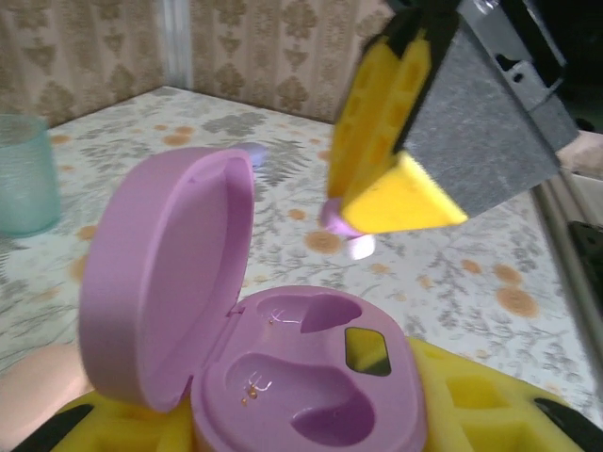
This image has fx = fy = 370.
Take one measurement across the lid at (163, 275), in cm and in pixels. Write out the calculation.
True size ~ 3.9 cm
Edges: (129, 400), (198, 148)
Size in the image = sqrt((198 - 129)**2 + (400 - 148)**2) = 261 px
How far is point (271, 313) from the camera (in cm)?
8.5
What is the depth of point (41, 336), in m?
0.270
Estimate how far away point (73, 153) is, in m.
0.490
